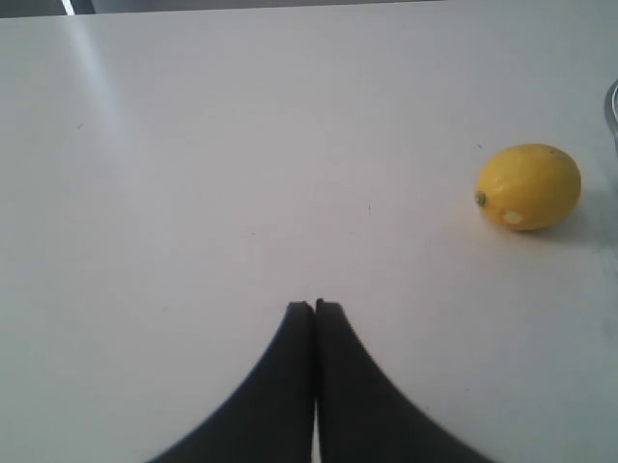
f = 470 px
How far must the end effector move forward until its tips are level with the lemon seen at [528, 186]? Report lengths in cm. The lemon seen at [528, 186] is 17.3 cm ahead.
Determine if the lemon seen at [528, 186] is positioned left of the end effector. nope
